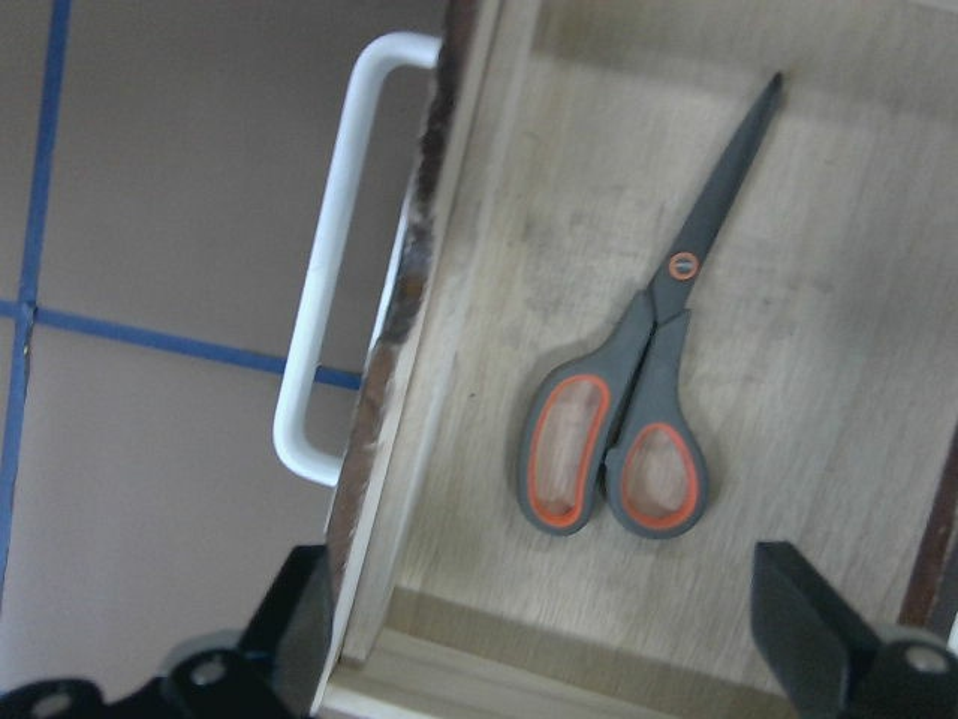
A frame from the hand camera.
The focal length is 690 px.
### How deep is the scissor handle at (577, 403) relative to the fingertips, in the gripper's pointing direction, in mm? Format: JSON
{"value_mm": 122}

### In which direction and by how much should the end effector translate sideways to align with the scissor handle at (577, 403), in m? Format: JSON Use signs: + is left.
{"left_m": -0.025}

